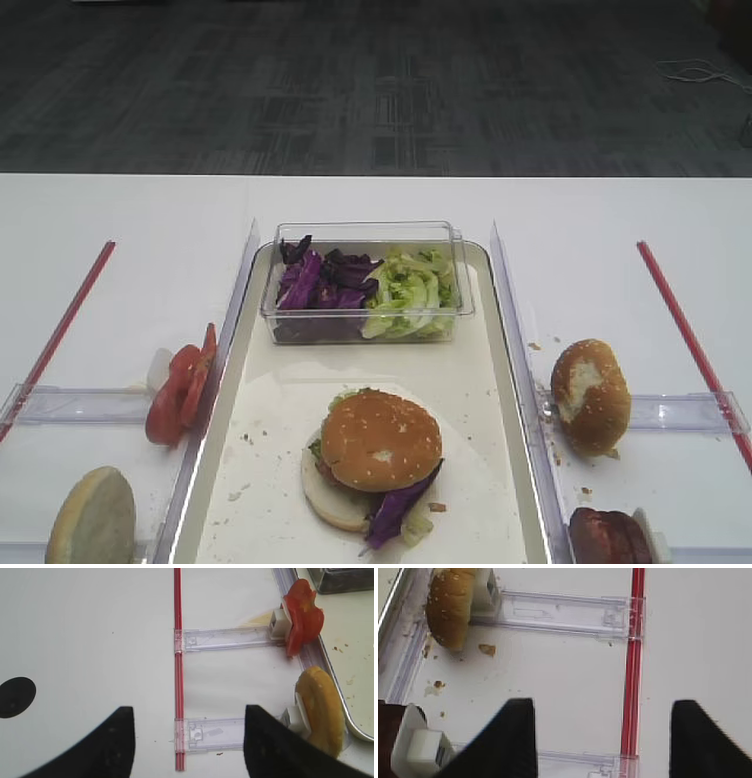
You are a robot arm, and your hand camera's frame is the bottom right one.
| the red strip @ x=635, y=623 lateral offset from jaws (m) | 0.027 to the right |
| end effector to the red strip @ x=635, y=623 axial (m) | 0.271 |
